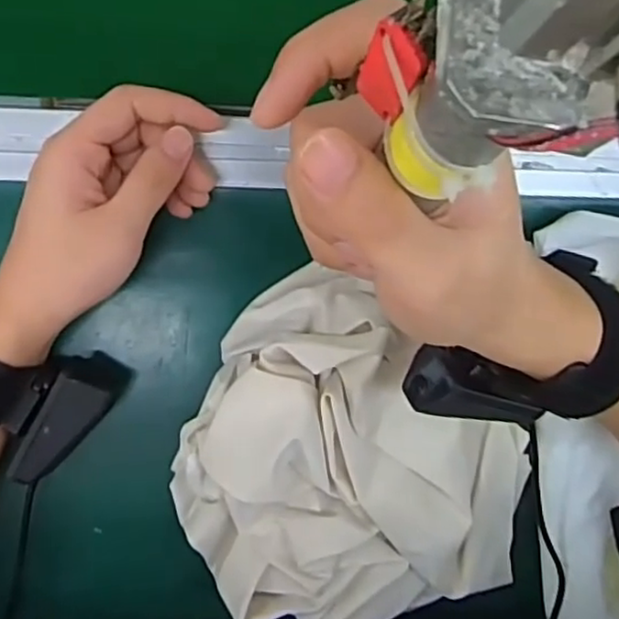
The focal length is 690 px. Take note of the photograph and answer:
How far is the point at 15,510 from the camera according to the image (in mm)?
378

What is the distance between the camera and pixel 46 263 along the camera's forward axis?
1.076 ft

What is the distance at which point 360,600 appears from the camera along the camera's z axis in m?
0.390

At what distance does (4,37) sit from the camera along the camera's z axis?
0.842 m

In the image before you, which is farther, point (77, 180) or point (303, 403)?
point (303, 403)

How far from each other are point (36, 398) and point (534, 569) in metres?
0.310

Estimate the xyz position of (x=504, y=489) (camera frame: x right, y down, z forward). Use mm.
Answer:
(116, 107, 408)

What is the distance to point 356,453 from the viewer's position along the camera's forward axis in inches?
15.25

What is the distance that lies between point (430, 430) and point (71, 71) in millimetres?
751

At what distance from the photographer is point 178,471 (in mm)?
393

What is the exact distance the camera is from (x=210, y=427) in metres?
0.372

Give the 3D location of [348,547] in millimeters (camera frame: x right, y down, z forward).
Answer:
(21, 131, 377)

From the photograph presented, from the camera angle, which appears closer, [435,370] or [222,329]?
[435,370]

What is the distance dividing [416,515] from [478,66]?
302mm

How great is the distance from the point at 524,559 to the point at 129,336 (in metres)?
0.277

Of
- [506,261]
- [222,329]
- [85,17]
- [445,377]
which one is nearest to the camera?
[506,261]

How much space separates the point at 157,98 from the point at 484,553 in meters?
0.316

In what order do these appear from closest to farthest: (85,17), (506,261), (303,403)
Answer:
(506,261)
(303,403)
(85,17)

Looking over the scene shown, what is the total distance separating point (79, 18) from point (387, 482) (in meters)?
0.774

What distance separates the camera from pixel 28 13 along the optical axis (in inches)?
33.57

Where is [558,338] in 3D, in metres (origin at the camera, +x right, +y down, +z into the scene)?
(0.095, 0.011, 0.263)

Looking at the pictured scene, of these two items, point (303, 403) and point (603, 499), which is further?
point (603, 499)

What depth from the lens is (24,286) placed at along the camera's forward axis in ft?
1.085
